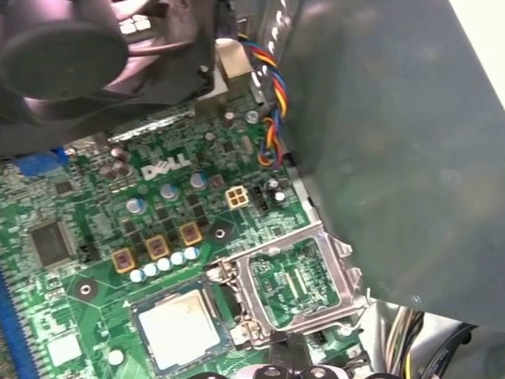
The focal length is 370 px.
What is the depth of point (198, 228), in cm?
19.9
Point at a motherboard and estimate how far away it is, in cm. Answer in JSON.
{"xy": [142, 266], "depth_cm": 19.4}
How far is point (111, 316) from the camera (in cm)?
18.9
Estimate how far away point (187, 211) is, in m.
0.203
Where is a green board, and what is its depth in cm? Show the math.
Location: (76, 304)
Edge pixels: (16, 309), (302, 207)
Apparent span = sqrt((302 - 16)**2 + (309 - 207)**2) = 304 px
Physical span ~ 16.0 cm
Distance from the camera = focal length * physical span / apparent span = 370 * 16.0 / 304 = 19.5 cm
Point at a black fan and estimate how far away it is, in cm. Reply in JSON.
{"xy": [58, 76], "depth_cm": 10.9}
